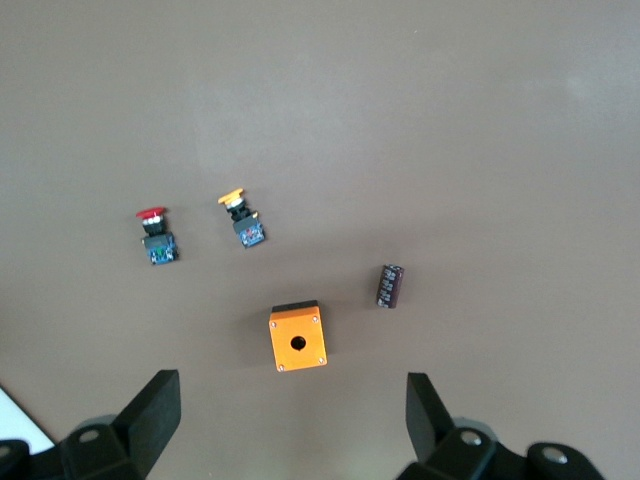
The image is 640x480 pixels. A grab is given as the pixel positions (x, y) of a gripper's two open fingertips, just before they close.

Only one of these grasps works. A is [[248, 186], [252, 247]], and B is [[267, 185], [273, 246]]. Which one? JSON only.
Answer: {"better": "A", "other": "slips"}

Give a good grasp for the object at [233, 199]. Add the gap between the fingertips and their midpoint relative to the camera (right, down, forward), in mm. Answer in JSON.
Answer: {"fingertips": [[227, 226], [263, 207]], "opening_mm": 59, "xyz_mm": [-112, -36, 564]}

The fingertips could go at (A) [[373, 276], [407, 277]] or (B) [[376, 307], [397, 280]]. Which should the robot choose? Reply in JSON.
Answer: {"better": "A", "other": "finger_hits_object"}

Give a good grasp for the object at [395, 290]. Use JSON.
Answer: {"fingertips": [[373, 281], [403, 287]]}

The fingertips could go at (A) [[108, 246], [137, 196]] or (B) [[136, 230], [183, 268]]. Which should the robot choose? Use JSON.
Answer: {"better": "B", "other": "misses"}

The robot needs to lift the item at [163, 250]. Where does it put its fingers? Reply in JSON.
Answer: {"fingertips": [[140, 239], [178, 229]]}

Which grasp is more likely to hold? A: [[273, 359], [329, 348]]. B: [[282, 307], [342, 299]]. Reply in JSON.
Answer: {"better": "A", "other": "finger_hits_object"}

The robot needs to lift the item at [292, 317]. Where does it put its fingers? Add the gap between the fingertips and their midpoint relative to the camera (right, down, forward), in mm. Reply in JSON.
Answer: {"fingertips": [[268, 338], [328, 329]], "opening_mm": 90, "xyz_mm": [-36, 137, 575]}

